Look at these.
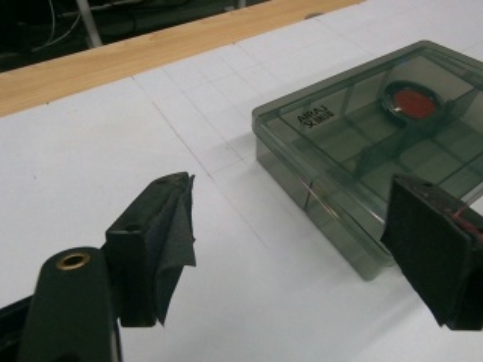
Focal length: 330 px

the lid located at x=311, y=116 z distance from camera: 9.0 inches
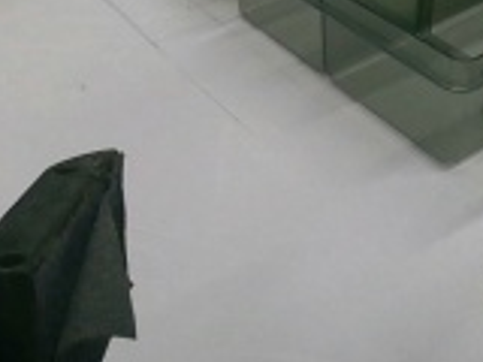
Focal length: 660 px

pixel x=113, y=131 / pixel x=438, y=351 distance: 5.3 inches
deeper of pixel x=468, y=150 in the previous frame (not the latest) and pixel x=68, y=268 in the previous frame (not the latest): pixel x=468, y=150 in the previous frame (not the latest)
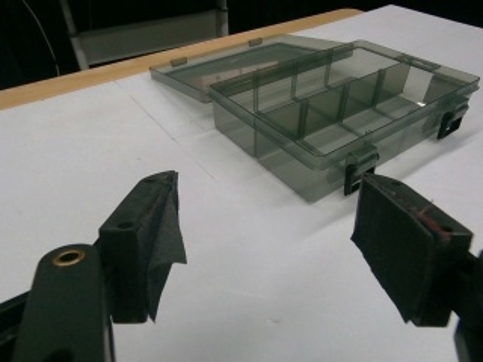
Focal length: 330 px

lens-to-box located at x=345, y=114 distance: 11.9 inches
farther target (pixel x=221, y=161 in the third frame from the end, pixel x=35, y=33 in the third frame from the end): pixel x=35, y=33 in the third frame from the end
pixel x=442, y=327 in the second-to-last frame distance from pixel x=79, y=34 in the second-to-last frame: 7.9 inches
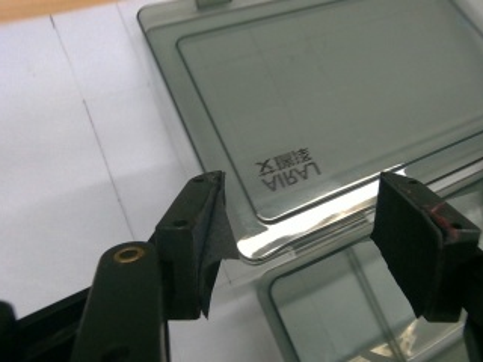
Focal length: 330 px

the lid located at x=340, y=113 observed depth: 6.8 inches
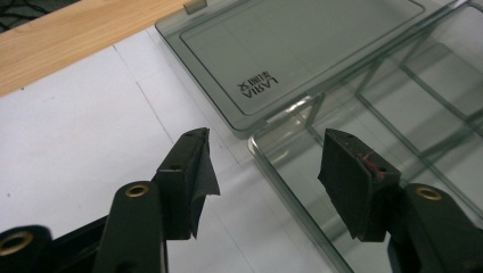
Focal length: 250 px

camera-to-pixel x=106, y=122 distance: 7.3 inches
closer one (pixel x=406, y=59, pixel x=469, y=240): pixel x=469, y=240
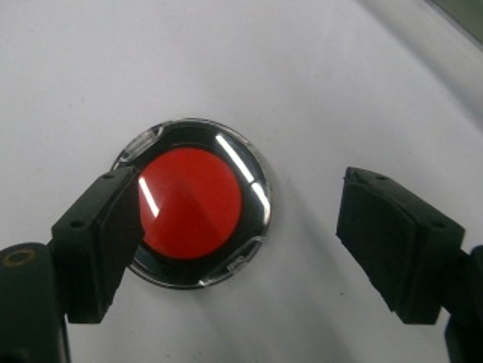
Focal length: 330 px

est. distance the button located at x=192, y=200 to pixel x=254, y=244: 1.1 inches
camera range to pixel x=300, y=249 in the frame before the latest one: 5.8 inches
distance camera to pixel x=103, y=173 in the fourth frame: 5.9 inches
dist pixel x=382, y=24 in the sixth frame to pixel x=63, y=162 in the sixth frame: 5.6 inches
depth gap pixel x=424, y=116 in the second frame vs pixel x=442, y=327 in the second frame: 1.5 inches
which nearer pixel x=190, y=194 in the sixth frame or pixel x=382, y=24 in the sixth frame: pixel x=190, y=194 in the sixth frame
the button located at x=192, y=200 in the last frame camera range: 4.6 inches
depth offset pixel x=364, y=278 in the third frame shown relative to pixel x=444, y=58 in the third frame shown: -9.7 inches
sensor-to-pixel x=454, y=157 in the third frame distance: 10.6 inches
